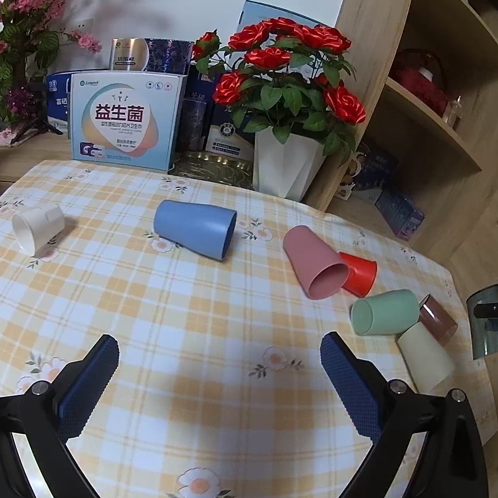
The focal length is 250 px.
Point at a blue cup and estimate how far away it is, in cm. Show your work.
Pixel: (202, 228)
Opposite edges: (186, 247), (200, 203)
Apparent span = sqrt((200 - 186)^2 + (247 - 203)^2) = 46 px
Real span ≈ 6.2 cm
Depth = focal length * real span / apparent span = 250 * 6.2 / 46 = 33.7 cm
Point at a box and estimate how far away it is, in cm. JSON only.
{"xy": [123, 118], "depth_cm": 47.4}
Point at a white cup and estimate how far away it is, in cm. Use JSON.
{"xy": [35, 226], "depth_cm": 26.0}
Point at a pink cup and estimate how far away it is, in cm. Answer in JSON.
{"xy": [320, 269], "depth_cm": 30.8}
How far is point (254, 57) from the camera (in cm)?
27.7
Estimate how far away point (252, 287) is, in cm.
34.1
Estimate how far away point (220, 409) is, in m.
0.218
